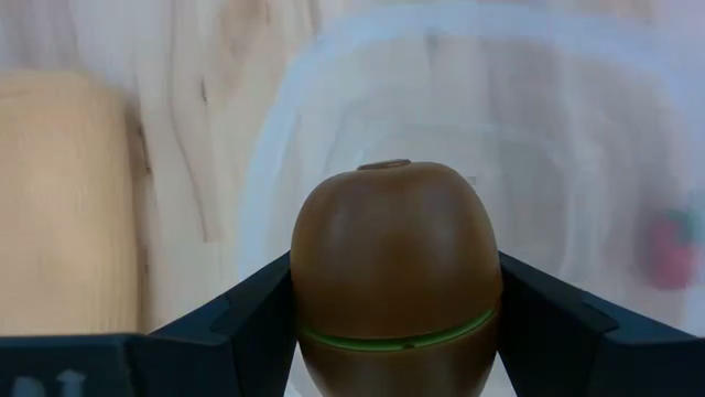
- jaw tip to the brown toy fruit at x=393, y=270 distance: 40 millimeters.
